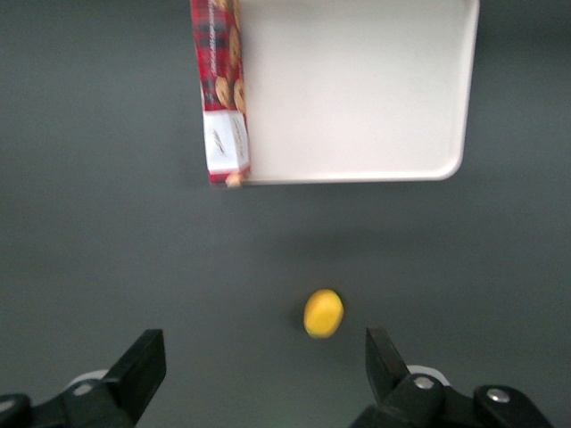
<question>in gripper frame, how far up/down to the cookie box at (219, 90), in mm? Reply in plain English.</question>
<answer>The TCP, moving up or down in gripper coordinates to center on the cookie box at (219, 90), needs to go 163 mm up.</answer>
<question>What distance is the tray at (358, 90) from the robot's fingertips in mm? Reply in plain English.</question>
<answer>Right now, the tray is 414 mm from the gripper tips.</answer>
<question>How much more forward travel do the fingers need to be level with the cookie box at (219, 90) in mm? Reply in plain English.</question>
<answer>Counting only the direction the gripper points, the cookie box is ahead of the jaw tips by 285 mm.</answer>
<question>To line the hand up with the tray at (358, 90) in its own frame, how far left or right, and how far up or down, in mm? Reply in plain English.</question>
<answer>Aligning the claw with the tray at (358, 90) in gripper coordinates takes 113 mm right and 177 mm up.</answer>
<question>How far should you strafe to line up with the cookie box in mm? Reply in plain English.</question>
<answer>With respect to the gripper tips, the lateral displacement of the cookie box is 69 mm left.</answer>
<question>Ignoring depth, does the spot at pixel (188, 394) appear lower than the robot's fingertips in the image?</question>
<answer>Yes.</answer>
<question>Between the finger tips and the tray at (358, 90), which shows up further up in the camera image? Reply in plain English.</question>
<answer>The tray at (358, 90) is further up in the camera image.</answer>
